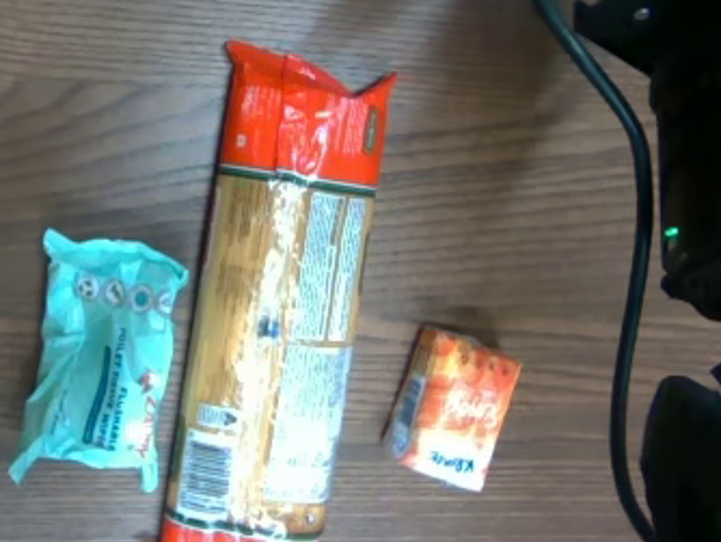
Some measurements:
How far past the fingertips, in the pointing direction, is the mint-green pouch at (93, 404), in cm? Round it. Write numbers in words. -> Nineteen centimetres.
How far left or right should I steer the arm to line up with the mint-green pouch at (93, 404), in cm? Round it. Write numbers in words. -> Eight centimetres to the left.
